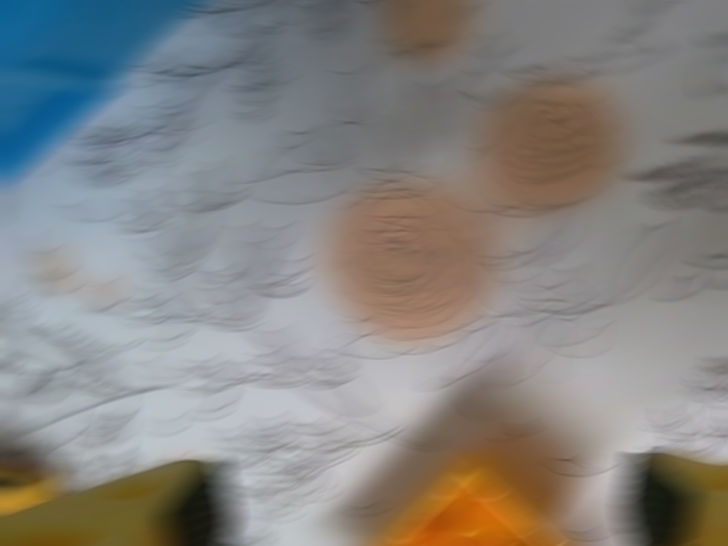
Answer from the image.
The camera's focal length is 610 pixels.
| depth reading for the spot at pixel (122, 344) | 18.0 centimeters. |
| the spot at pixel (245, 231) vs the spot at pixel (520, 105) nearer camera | The spot at pixel (520, 105). |
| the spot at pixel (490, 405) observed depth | 14.1 centimeters. |
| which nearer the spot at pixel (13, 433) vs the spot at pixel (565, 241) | The spot at pixel (565, 241). |
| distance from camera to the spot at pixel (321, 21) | 13.5 centimeters. |
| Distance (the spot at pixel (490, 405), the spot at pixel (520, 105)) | 6.8 centimeters. |
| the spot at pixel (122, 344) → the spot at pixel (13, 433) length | 6.0 centimeters. |
